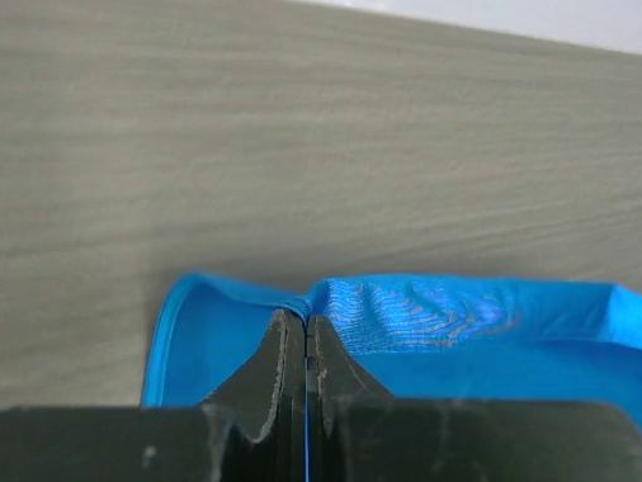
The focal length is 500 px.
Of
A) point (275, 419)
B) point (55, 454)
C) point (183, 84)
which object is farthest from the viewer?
point (183, 84)

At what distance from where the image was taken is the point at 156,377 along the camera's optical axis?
0.212m

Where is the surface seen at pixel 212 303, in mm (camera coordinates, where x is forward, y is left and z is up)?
(233, 51, -30)

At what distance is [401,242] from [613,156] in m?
0.258

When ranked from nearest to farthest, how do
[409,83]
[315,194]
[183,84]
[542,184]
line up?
[183,84]
[315,194]
[409,83]
[542,184]

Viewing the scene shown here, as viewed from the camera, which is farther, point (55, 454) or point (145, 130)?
point (145, 130)

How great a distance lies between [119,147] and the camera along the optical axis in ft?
0.747

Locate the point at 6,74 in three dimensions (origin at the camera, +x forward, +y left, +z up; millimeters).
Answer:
(211, 133, 71)

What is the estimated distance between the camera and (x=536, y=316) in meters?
0.292

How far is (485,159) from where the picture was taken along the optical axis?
35.0 cm

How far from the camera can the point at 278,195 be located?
26.3cm

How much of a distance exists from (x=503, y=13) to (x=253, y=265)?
10.63 inches

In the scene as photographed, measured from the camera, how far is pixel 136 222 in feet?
0.735

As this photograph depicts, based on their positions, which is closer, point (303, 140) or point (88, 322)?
point (88, 322)

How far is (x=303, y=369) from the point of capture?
99 mm

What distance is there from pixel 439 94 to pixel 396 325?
16.6 cm

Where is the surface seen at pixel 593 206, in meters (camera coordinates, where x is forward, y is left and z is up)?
(0.403, -0.219, 0.028)

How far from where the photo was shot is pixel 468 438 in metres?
0.032

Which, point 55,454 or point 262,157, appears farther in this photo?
point 262,157

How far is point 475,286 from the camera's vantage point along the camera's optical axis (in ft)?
0.946

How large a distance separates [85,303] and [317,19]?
0.209m

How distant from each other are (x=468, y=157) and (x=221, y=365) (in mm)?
219

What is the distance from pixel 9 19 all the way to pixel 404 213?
0.719ft
